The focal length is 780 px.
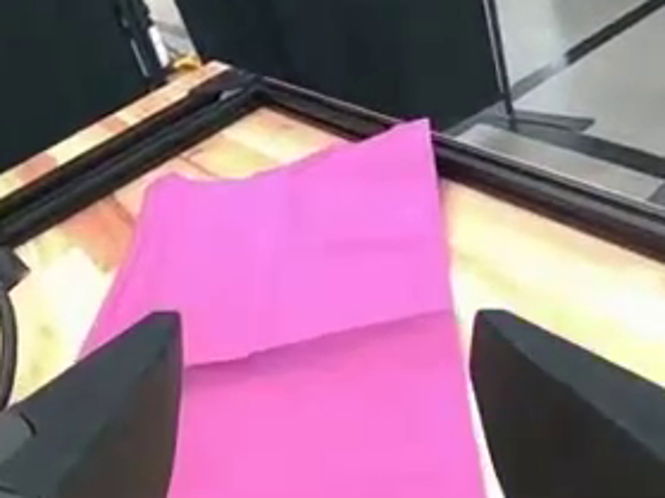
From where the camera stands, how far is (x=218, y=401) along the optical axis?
436 millimetres

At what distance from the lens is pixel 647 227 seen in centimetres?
44.7

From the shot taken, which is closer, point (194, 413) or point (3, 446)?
point (3, 446)

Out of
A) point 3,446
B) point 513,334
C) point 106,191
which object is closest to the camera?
point 3,446

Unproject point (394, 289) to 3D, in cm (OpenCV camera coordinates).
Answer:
(3.6, 2.4, 47.5)

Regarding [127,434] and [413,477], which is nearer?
[127,434]

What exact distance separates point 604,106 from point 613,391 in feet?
6.876

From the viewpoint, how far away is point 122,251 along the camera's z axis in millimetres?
605

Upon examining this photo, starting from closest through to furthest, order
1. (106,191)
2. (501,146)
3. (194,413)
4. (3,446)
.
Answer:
(3,446) → (194,413) → (106,191) → (501,146)

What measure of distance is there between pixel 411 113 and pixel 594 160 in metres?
0.449

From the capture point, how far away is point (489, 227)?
501 mm

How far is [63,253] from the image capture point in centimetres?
62.7

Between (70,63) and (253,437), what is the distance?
118.3cm

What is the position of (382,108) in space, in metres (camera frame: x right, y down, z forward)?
(0.119, -0.351, 1.927)

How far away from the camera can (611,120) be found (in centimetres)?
197.2

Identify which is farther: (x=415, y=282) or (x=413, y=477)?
(x=415, y=282)

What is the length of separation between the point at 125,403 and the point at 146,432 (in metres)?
0.010

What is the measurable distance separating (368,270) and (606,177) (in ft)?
4.680

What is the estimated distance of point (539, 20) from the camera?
257.1 cm

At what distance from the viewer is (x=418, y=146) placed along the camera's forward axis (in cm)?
56.4

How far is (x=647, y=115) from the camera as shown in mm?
1949

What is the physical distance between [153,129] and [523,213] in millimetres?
400

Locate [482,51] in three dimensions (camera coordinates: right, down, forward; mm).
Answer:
(382, -514, 2022)
